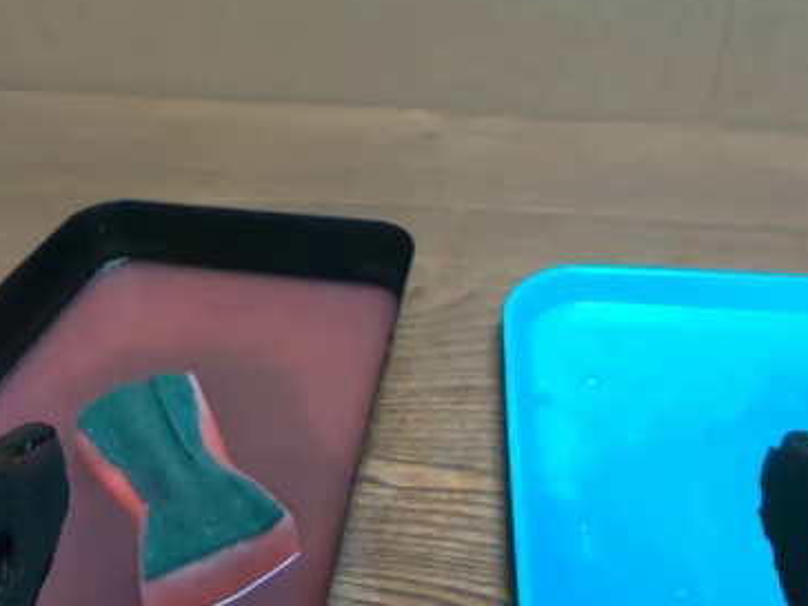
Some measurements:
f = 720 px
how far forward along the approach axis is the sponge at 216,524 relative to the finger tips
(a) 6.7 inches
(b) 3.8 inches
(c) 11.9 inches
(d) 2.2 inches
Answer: (b) 3.8 inches
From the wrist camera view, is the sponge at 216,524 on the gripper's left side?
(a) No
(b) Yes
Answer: (b) Yes
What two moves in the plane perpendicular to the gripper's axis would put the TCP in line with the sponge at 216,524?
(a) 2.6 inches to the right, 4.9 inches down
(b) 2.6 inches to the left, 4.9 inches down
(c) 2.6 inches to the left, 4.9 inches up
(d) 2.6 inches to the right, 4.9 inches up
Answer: (b) 2.6 inches to the left, 4.9 inches down
